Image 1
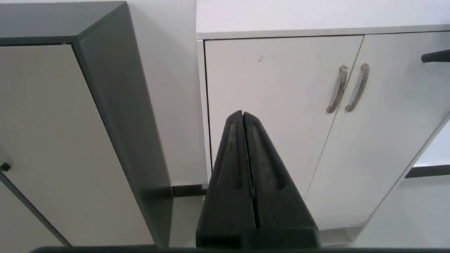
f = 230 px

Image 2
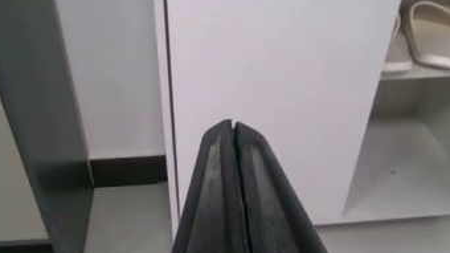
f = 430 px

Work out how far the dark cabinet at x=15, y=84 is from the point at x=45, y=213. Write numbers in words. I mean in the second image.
One hundred forty-four millimetres
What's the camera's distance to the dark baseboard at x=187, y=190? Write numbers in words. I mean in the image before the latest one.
Seven hundred twenty-four millimetres
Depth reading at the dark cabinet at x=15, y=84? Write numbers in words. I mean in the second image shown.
Three hundred seventy-five millimetres
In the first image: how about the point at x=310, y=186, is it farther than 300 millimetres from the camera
Yep
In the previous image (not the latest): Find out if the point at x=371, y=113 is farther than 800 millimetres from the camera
Nope
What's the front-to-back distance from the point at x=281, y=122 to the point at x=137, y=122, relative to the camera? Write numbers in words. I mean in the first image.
One hundred one millimetres
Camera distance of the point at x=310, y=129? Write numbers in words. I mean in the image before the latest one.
Three hundred forty-one millimetres
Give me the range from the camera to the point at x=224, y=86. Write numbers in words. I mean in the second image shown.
Three hundred seventy-two millimetres
